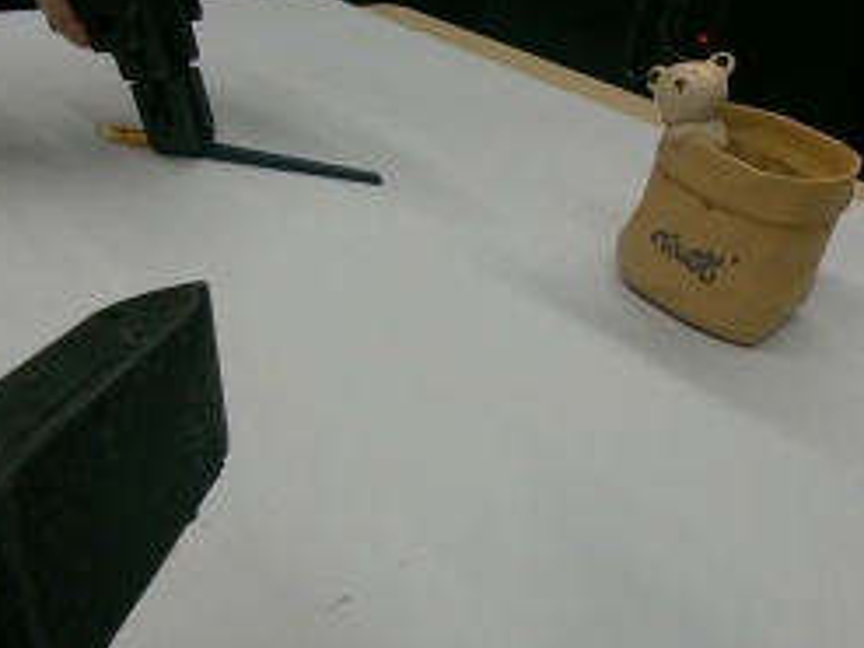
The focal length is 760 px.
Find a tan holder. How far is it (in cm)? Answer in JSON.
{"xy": [722, 239], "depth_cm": 29.2}
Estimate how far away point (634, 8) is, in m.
1.630
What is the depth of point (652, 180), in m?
0.315
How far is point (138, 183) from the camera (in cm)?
36.1
